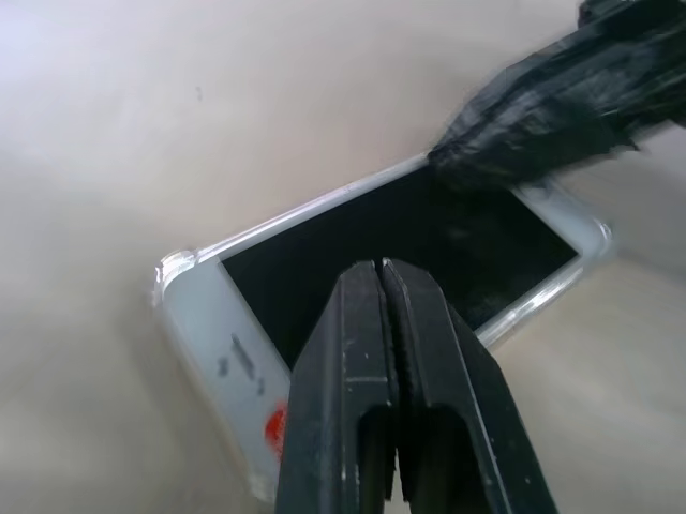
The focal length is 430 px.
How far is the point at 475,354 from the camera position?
0.065 metres

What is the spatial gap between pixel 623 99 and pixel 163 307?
0.125m

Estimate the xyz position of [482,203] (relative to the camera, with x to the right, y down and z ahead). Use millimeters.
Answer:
(44, -17, 132)

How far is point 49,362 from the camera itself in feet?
0.307

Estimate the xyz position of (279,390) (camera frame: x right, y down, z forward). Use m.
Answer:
(-0.014, 0.029, 0.093)

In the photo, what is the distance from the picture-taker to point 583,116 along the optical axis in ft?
0.353

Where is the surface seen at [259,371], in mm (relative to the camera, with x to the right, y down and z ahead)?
(-19, 26, 95)

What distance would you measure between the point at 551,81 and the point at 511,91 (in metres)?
0.010

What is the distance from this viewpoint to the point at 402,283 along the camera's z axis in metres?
0.077

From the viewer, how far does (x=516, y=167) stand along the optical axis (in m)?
0.122

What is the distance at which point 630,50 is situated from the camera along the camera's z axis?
0.105 m

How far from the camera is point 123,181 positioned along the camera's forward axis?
12.5cm

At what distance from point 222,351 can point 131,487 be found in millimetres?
31

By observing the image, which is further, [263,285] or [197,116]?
[197,116]

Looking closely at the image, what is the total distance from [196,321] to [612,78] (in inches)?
4.70

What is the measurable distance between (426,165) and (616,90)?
0.055 metres

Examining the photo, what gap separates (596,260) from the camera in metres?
0.129

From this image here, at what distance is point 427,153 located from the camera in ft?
0.465

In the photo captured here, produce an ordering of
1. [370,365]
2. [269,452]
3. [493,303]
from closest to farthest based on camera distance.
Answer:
[370,365] < [269,452] < [493,303]

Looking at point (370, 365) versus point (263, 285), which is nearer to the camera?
point (370, 365)

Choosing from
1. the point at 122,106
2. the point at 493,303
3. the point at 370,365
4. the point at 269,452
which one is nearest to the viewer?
the point at 370,365

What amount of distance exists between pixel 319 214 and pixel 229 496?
74mm

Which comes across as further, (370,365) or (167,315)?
(167,315)
